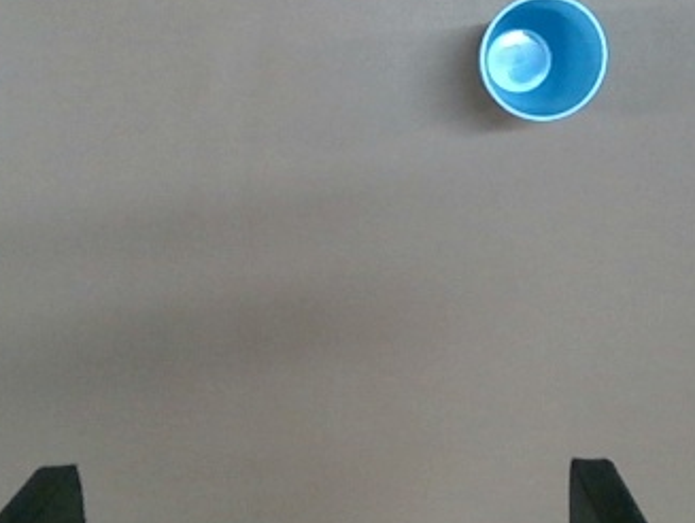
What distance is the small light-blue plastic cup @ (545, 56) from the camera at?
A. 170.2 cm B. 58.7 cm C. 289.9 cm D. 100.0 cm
B
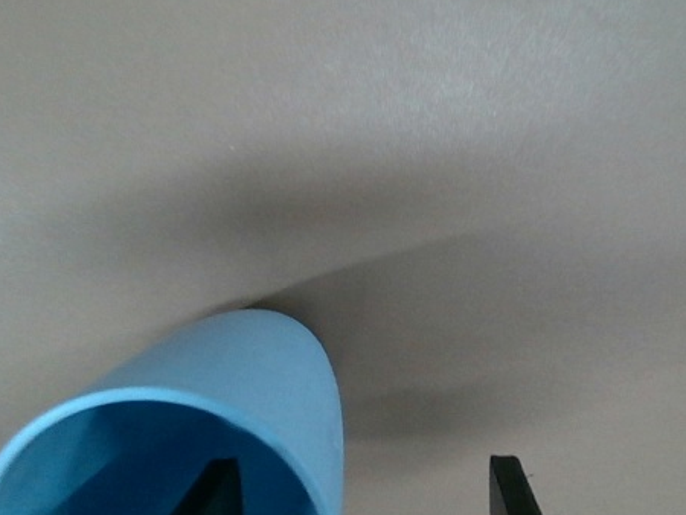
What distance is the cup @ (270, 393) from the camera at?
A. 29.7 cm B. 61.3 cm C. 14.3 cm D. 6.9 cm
C
